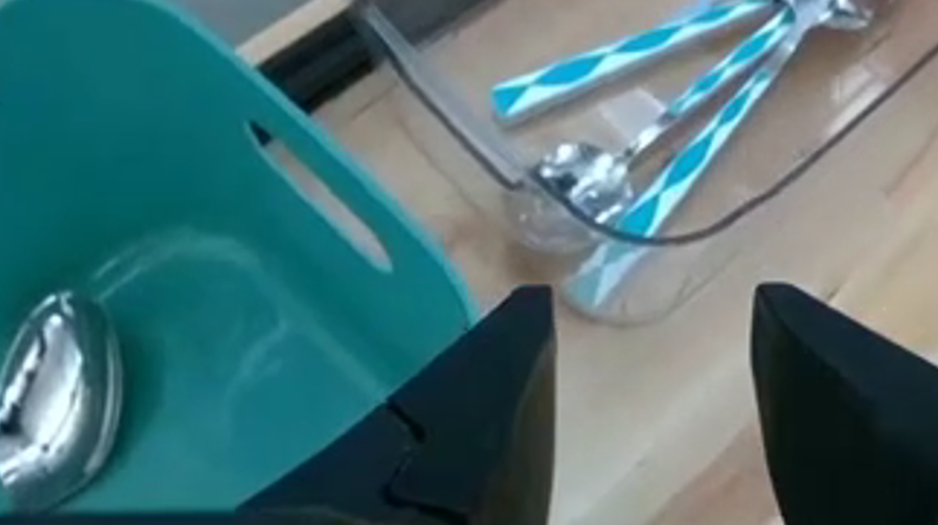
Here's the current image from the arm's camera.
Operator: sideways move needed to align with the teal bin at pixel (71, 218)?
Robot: Left: 6.9 inches.
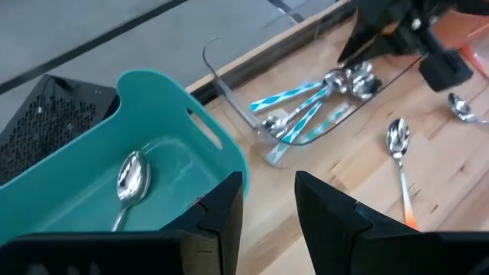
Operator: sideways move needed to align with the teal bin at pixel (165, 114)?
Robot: Left: 4.3 inches.
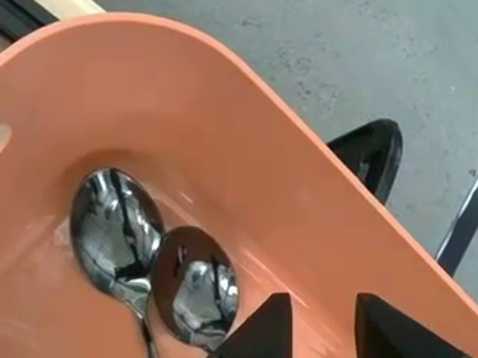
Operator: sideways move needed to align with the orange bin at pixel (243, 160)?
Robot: Left: 1.0 inches.
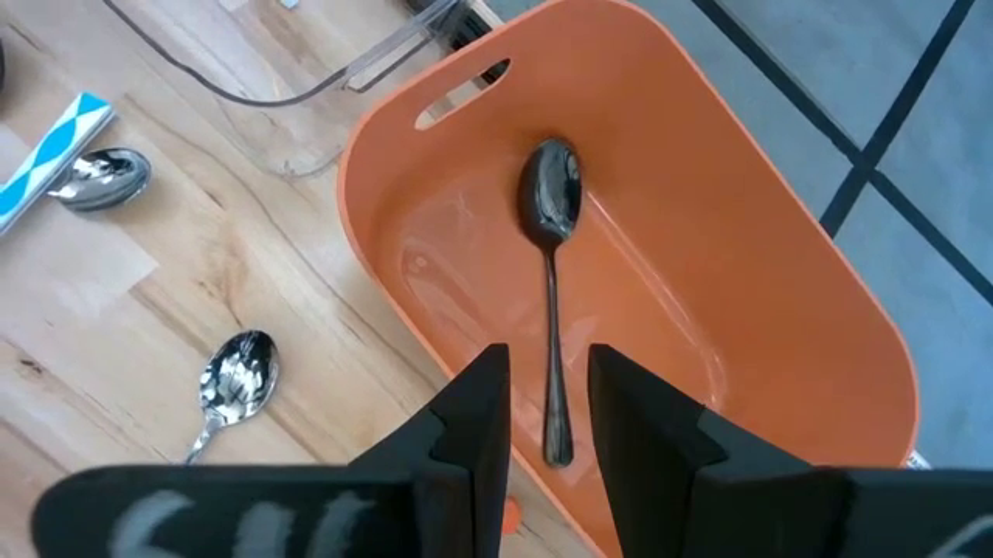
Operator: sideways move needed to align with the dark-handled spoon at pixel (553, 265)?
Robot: Right: 0.8 inches.
